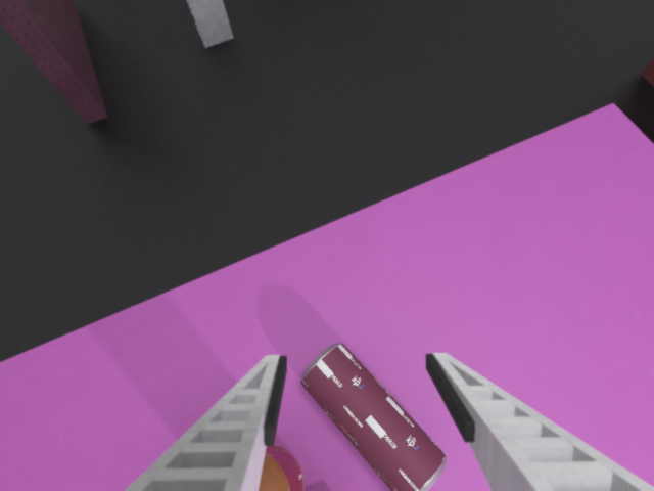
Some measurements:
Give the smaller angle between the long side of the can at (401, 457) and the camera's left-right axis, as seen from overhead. 48 deg.
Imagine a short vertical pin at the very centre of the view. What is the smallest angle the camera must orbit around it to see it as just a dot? 24 deg.
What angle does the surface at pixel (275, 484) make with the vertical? 32 deg.
